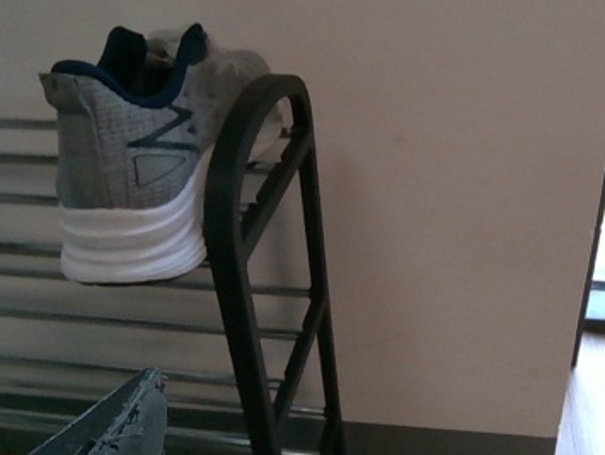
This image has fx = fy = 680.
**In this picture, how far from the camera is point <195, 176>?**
38.8 cm

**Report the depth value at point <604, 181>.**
55.8 cm

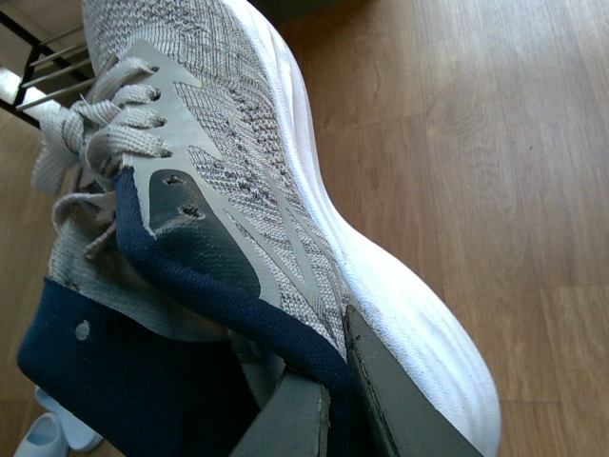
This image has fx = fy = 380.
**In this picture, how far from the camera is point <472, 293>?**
50.6 cm

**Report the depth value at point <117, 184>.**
8.9 cm

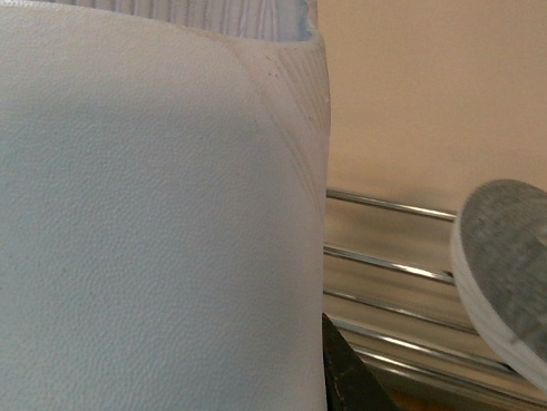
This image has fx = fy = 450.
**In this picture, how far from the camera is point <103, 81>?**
6.4 cm

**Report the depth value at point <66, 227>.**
6.0 cm

